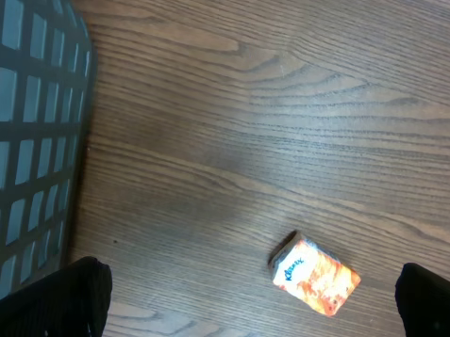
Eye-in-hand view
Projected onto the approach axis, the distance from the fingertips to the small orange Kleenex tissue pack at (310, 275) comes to 15 centimetres.
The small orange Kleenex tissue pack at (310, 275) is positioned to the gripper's right.
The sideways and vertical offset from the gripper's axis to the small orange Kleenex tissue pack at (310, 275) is 6 centimetres right and 15 centimetres down.
